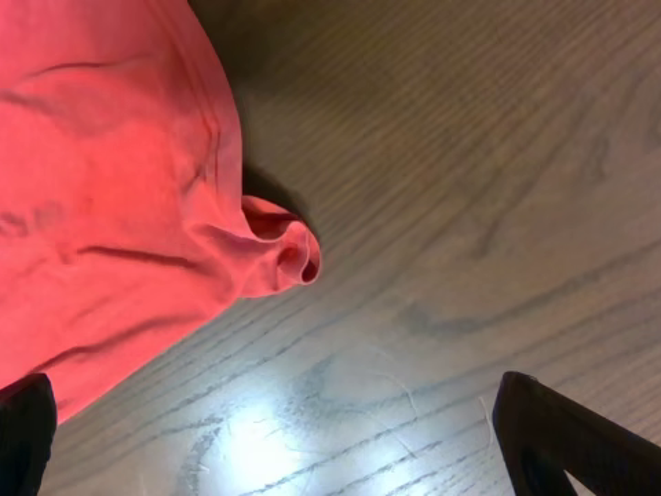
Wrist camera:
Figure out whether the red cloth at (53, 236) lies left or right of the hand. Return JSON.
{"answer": "left"}
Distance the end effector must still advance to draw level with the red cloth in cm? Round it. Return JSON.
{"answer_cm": 15}
